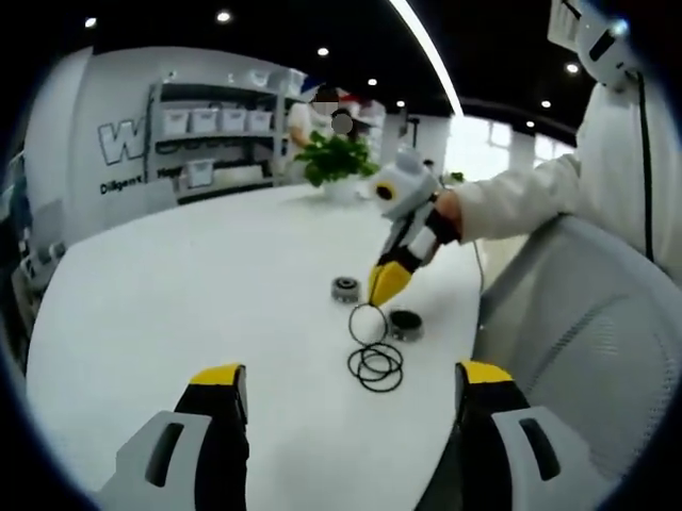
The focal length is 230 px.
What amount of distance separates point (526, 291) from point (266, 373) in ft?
1.146

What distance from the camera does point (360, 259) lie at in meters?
0.437

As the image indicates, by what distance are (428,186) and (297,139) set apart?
149.3 centimetres

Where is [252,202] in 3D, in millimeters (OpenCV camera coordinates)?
(-412, -252, 896)

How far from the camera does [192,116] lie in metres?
1.379

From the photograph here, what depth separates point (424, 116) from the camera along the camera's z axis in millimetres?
4271

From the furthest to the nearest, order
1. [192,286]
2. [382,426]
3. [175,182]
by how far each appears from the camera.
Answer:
[175,182] > [192,286] > [382,426]

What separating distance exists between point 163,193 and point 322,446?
1.270m

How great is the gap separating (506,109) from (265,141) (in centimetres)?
432.2

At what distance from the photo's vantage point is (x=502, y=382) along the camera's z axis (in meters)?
0.072

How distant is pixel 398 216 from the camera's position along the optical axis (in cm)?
29.4

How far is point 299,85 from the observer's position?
2247 millimetres

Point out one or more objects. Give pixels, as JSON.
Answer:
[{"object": "held ring", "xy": [367, 323]}]

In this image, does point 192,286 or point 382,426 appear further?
point 192,286

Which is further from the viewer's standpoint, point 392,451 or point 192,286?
point 192,286

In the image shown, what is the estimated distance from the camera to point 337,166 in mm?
840

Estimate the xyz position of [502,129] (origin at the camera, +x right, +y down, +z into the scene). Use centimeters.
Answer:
(342.1, -290.4, 346.3)

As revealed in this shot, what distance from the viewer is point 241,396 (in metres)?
0.082
